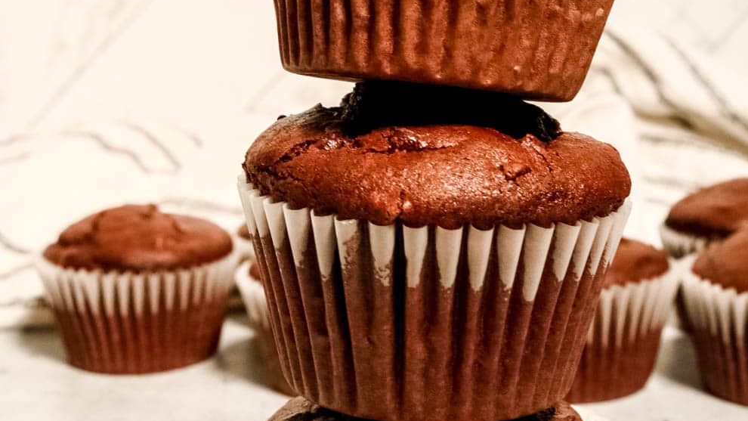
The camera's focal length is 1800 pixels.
Estimate the physical length of the domed brown muffin crown at pixel (437, 165) from the picture. ~6.6 cm
